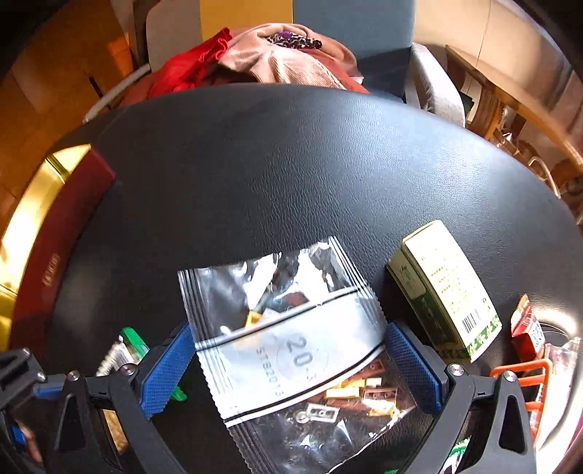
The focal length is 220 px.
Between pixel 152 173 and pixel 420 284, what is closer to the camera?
pixel 420 284

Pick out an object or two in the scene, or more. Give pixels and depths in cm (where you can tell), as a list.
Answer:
- tabletop (291, 164): 16.6 cm
- red packet (525, 328)
- chair (349, 32)
- container (47, 248)
- orange plastic rack (525, 382)

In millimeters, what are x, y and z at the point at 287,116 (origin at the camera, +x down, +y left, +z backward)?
(-141, 3, -195)

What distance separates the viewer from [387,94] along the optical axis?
527 millimetres

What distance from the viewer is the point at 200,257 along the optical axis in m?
0.141

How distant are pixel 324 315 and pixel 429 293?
5.4 centimetres

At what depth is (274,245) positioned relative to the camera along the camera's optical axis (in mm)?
139

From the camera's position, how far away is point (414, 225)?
136 millimetres

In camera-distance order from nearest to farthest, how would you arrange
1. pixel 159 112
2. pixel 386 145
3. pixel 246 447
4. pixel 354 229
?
1. pixel 246 447
2. pixel 354 229
3. pixel 386 145
4. pixel 159 112

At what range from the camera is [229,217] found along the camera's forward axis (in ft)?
0.496

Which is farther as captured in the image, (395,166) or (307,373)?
(395,166)

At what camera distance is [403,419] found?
89 mm

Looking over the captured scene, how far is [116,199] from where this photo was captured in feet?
0.588

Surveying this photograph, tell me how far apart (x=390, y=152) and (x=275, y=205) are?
111mm

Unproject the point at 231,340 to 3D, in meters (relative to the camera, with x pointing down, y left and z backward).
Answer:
(0.044, 0.031, -0.108)

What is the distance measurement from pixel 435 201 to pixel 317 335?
0.434 ft

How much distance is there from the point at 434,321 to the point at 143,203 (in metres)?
0.237

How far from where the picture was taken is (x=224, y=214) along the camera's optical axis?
0.153m
